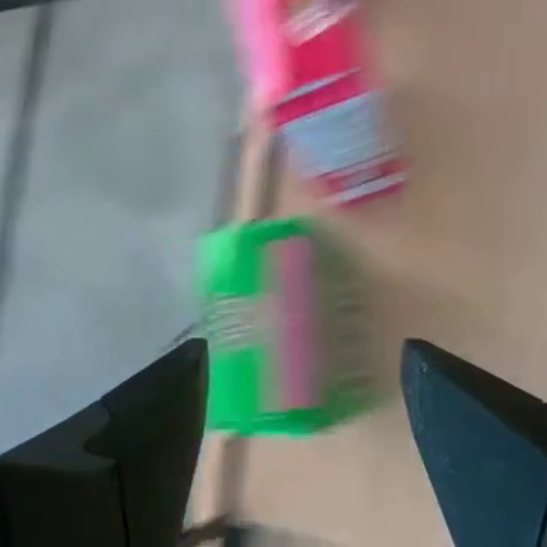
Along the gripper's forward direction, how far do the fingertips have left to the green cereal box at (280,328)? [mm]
45 millimetres

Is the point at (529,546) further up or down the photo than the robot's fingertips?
down

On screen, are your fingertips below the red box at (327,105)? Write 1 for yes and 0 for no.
1

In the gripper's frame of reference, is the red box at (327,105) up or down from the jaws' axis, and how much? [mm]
up: 53 millimetres

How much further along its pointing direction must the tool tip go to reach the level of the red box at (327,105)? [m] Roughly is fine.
0.08 metres

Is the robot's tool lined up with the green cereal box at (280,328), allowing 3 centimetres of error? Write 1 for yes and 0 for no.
1

